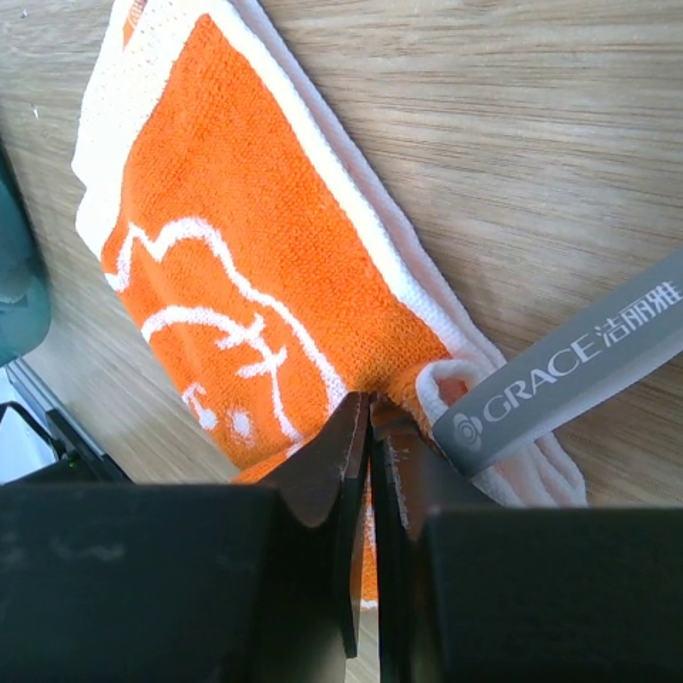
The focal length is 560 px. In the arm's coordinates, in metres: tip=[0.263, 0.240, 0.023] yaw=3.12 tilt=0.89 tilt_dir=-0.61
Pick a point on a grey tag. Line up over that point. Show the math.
Grey tag: at (653, 316)
Where the gripper would land: (397, 393)
Gap right in the image ≈ 0.064 m
Gap up in the image ≈ 0.044 m
Image right, in the arm's axes = (cos(yaw), sin(yaw)) = (cos(3.12), sin(3.12)) = (-1.000, 0.022)
Image up, in the arm's axes = (-sin(yaw), cos(yaw)) = (-0.022, -1.000)
Move = gap right · image right + gap up · image up = 0.064 · (-1.000, 0.022) + 0.044 · (-0.022, -1.000) = (-0.065, -0.043) m
Target = tip + move = (0.263, 0.240) + (-0.065, -0.043) = (0.198, 0.197) m
Length of the move = √((-0.065)² + (-0.043)²) = 0.078 m
Lined up before the move (within 0.02 m)? 0.078 ≥ 0.02, so no
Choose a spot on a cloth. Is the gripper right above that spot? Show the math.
Cloth: at (281, 285)
Where the gripper would land: (397, 393)
Gap right in the image ≈ -0.029 m
Gap up in the image ≈ 0.028 m
Image right, in the arm's axes = (cos(yaw), sin(yaw)) = (cos(3.12), sin(3.12)) = (-1.000, 0.022)
Image up, in the arm's axes = (-sin(yaw), cos(yaw)) = (-0.022, -1.000)
Move = gap right · image right + gap up · image up = -0.029 · (-1.000, 0.022) + 0.028 · (-0.022, -1.000) = (0.028, -0.029) m
Target = tip + move = (0.263, 0.240) + (0.028, -0.029) = (0.291, 0.211) m
Length of the move = √(0.028² + (-0.029)²) = 0.040 m
Lined up (within 0.02 m)? 0.040 ≥ 0.02, so no
